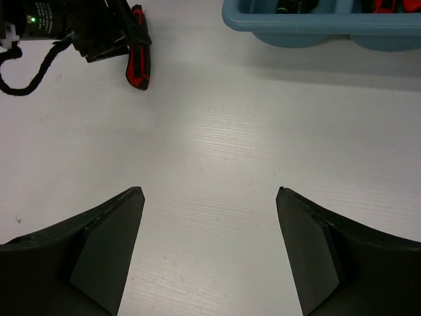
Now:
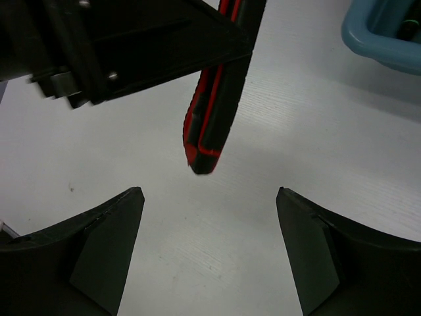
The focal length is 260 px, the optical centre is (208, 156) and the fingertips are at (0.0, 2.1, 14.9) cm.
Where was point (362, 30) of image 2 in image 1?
[236, 13]
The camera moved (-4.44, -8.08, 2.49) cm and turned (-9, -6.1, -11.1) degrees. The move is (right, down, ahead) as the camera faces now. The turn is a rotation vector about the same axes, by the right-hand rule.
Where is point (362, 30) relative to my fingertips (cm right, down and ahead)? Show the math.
In image 1: (236, 13)
Lens distortion: small
Corrected for the turn = (236, 13) rotated by (9, 6.1, 11.1) degrees = (304, -38)
Disparity in y = -38 − 30 = -68 px
Pixels from centre = -38 − 156 = -194 px
Depth = (focal length × move down − pixels from centre × move ahead) ÷ disparity = (260 × (-8.08) − (-194) × 2.49) ÷ (-68) = (-2100.8 − (-483.06)) ÷ (-68) = -1617.74 ÷ (-68) = 23.8 cm
Right of the camera ≈ 14.3 cm
Down from the camera ≈ -11.7 cm
Offset = (right, down, depth) − fingertips = (14.3, -11.7, 23.8) − (0.0, 2.1, 14.9) = (14.3, -13.8, 8.9) cm
Between the fingers? no
